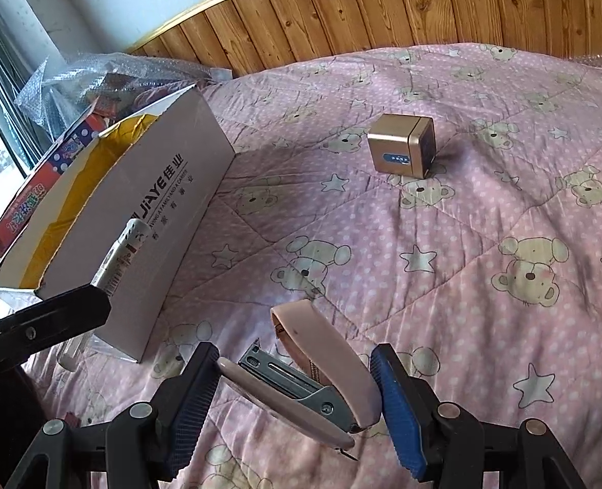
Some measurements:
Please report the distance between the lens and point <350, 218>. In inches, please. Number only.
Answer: 10.8
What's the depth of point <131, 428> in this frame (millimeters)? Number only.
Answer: 62
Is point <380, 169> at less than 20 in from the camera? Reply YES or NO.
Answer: YES
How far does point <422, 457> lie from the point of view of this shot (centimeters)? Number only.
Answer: 5.9
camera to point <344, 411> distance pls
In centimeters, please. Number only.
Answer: 9.4
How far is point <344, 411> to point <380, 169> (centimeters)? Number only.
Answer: 24.9
